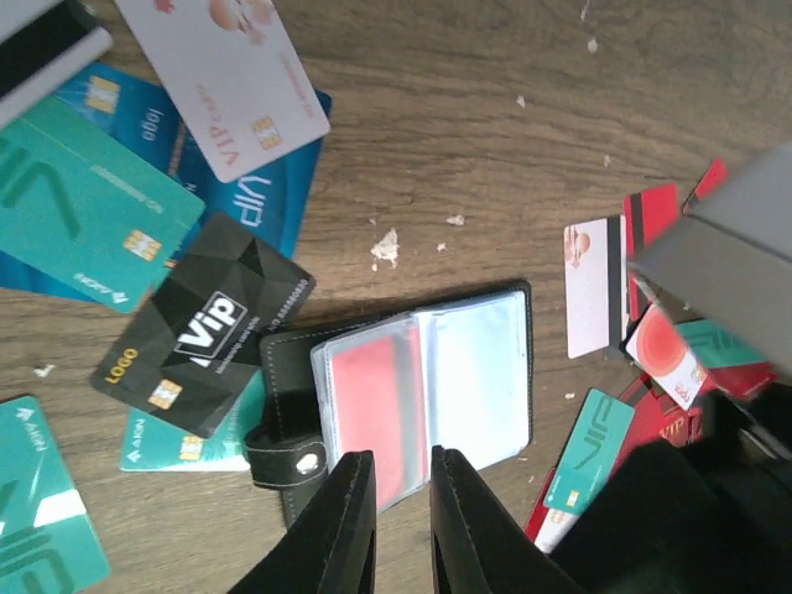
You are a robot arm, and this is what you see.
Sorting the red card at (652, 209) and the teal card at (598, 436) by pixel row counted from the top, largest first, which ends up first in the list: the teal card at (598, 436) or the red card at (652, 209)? the teal card
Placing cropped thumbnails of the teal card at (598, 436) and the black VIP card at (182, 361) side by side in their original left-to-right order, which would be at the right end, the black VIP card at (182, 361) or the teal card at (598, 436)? the teal card
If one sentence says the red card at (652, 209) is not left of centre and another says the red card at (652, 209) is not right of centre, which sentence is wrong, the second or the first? the second
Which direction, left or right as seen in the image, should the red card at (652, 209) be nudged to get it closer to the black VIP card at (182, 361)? left
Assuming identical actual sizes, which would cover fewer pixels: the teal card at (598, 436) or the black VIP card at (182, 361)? the teal card
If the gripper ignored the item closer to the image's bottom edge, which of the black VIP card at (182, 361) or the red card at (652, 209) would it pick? the red card
